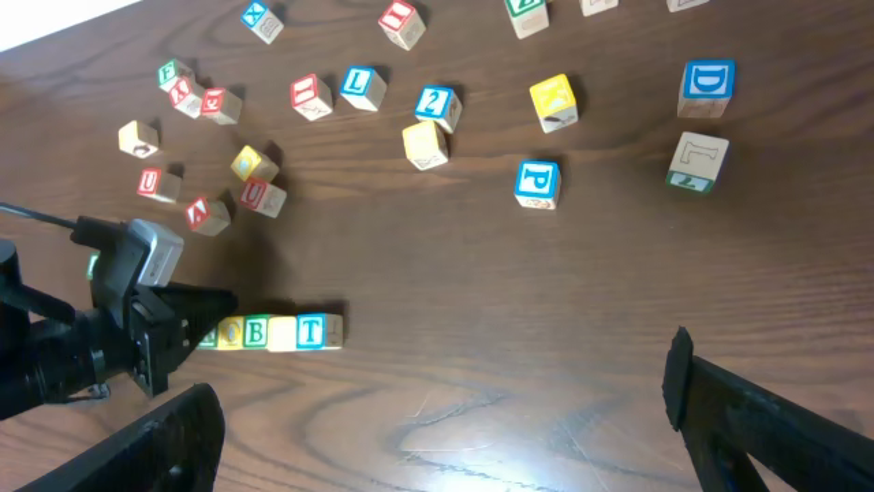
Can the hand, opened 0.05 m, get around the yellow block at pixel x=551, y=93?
Yep.

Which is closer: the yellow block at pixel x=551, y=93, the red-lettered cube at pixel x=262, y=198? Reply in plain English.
Between the yellow block at pixel x=551, y=93 and the red-lettered cube at pixel x=262, y=198, the one that comes first in depth is the yellow block.

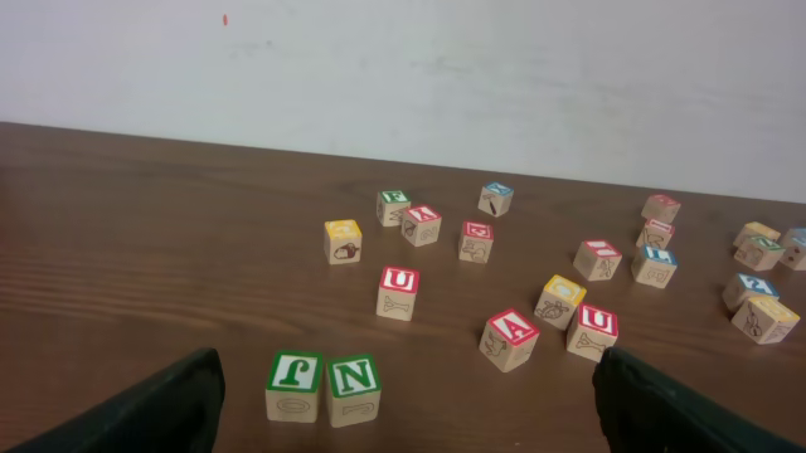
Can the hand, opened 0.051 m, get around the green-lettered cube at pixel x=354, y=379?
Yep.

